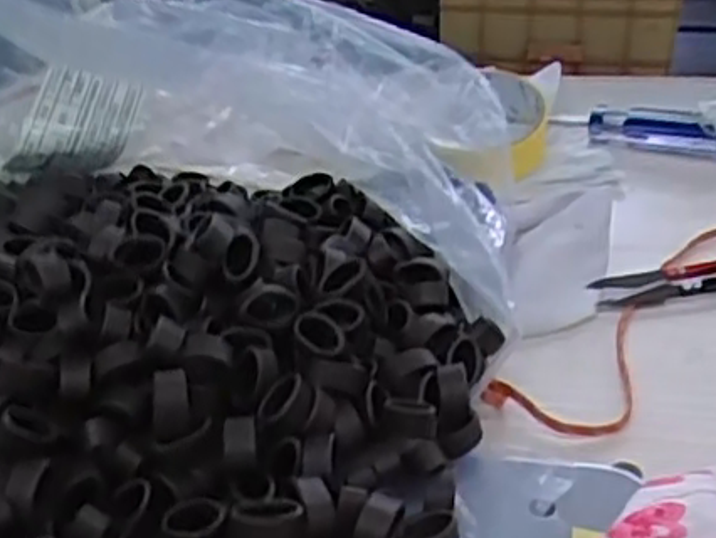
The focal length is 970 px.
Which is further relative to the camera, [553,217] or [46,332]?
[553,217]

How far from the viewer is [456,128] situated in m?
0.521

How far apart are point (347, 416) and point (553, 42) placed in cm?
249.1

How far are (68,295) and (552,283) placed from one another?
0.215 m

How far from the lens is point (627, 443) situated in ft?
1.194

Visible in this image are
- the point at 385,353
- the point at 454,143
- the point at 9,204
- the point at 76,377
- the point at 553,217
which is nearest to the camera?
the point at 76,377

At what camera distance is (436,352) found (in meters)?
0.370

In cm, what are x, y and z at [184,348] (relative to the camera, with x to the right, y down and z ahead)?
(-5.8, 2.7, 32.8)

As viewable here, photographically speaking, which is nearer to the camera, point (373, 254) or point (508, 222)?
point (373, 254)

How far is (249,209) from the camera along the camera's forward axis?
0.418 metres

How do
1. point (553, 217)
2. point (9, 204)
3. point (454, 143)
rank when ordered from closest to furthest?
point (9, 204) → point (553, 217) → point (454, 143)

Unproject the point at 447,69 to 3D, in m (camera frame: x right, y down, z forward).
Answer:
(0.050, -0.110, 0.538)

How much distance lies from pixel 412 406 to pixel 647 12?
242.4cm

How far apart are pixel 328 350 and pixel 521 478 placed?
0.268 feet

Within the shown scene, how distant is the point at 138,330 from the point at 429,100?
23.7cm

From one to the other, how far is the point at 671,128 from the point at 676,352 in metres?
0.203

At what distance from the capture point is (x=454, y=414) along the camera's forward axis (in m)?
0.343

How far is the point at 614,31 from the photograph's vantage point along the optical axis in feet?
8.466

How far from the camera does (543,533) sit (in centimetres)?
32.5

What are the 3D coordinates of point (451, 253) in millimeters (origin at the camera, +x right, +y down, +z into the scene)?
(39, -7, 408)

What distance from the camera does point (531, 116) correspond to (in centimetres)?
59.0

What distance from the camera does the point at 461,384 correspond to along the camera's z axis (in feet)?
1.129

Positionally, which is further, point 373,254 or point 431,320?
point 373,254
